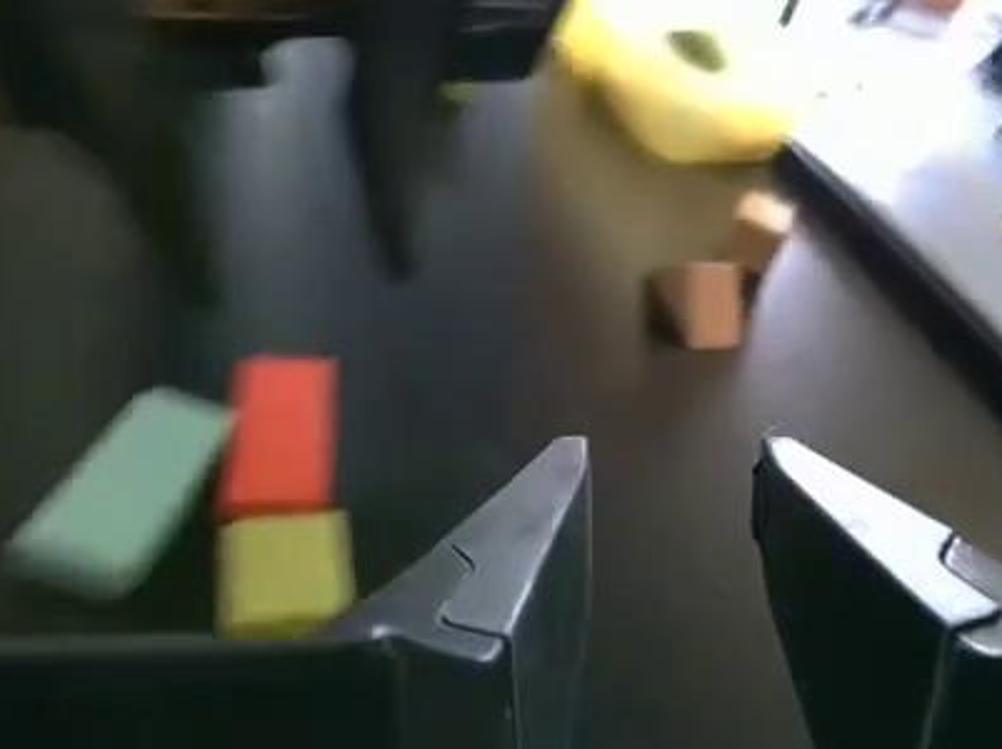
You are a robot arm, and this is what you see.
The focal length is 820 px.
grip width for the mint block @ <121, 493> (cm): 4
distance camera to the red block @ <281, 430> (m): 0.27
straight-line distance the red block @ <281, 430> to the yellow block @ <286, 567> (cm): 6
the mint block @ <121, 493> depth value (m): 0.24
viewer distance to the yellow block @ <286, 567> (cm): 22
